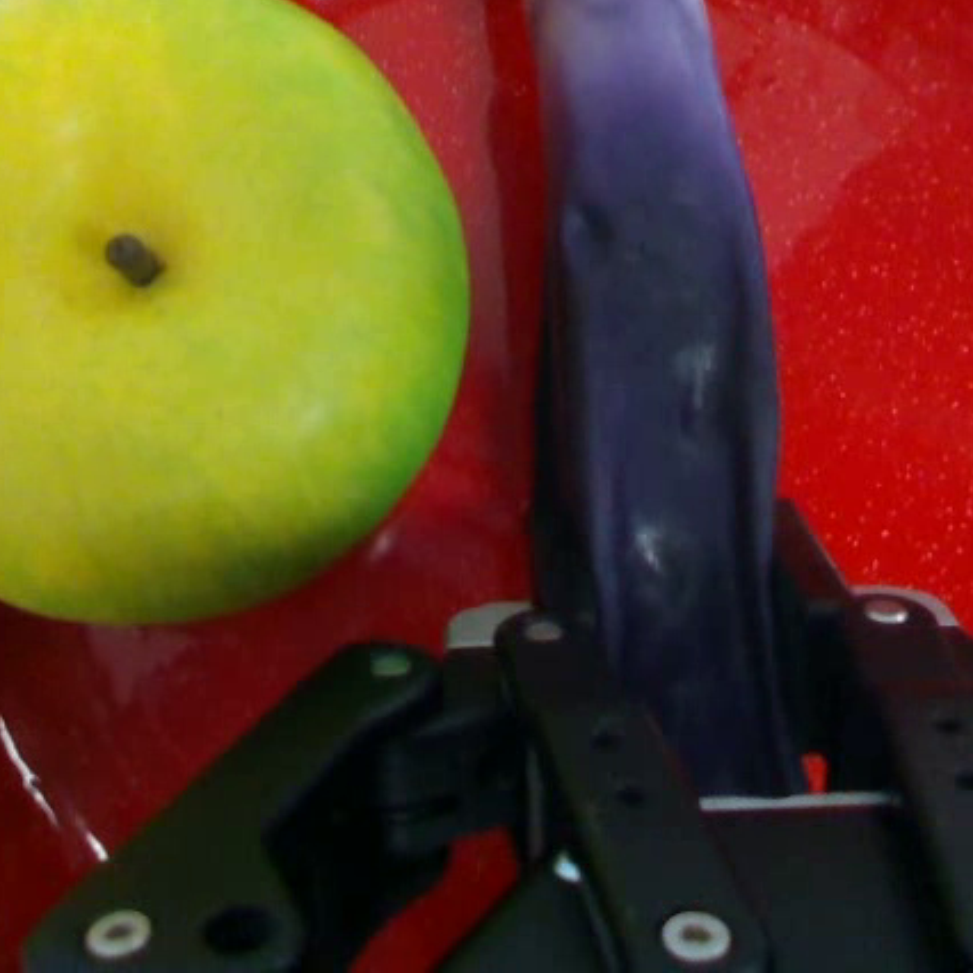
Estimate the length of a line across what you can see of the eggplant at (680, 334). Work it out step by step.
Actual size: about 2.8 cm
Opposite edges: (544, 346), (769, 327)
Size in pixels = sqrt((769 - 544)^2 + (346 - 327)^2) = 226 px
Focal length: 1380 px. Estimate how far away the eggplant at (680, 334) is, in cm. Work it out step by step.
Depth = focal length * actual size / size in pixels = 1380 * 2.8 / 226 = 17.1 cm
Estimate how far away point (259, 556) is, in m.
0.16
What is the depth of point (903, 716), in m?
0.12
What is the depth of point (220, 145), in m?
0.16
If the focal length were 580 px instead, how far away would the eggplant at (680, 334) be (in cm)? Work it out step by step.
Depth = focal length * actual size / size in pixels = 580 * 2.8 / 226 = 7.2 cm
